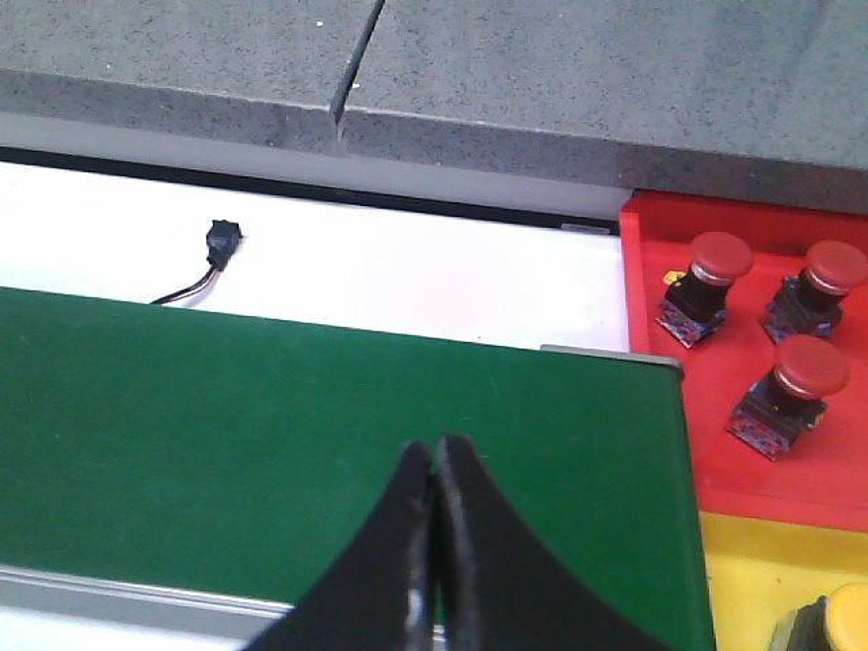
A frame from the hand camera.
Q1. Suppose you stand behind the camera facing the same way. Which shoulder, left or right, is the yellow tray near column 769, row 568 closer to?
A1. right

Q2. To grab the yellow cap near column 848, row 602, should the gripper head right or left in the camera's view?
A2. right

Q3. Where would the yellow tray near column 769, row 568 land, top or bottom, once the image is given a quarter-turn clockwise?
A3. bottom

